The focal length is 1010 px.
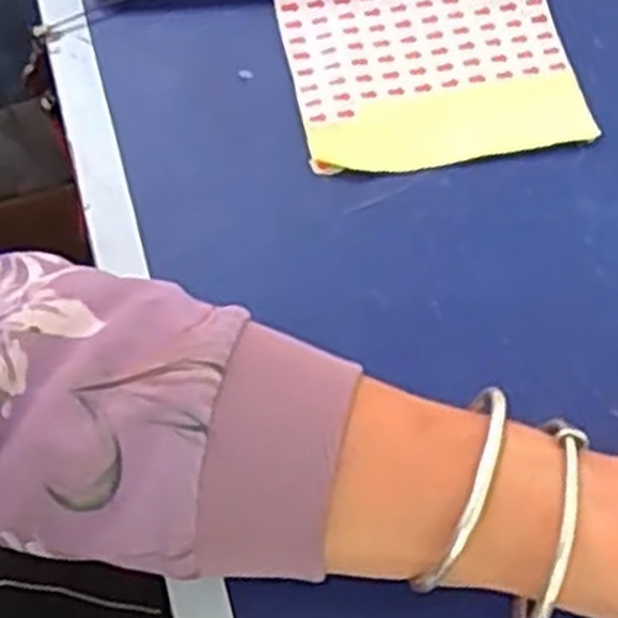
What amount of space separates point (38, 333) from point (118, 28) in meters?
0.19

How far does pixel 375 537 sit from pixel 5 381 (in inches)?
4.74

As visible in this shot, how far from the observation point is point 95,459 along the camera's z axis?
299 millimetres

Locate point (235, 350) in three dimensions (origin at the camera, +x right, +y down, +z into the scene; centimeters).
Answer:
(-2.3, 1.3, 30.9)

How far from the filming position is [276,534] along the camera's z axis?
0.32 m

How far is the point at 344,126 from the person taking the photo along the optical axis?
42.5cm

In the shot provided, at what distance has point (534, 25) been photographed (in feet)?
1.47

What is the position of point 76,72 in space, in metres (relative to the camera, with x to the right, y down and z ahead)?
(-0.101, -0.103, 0.436)

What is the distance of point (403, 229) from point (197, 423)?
146mm

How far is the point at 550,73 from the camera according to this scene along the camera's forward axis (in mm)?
440

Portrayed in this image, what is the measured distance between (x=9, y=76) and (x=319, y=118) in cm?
26.2

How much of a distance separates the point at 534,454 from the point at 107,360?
129 millimetres

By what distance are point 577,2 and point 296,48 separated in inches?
5.21

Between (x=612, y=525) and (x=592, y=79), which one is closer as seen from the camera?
(x=612, y=525)

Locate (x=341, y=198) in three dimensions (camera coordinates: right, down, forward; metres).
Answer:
(0.013, -0.045, 0.411)

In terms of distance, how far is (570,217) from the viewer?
16.12 inches

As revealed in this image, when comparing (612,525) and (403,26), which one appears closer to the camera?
(612,525)

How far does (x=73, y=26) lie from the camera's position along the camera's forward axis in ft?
1.44

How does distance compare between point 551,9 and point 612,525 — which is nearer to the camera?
point 612,525

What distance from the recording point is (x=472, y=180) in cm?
41.5

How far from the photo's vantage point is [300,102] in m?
0.43
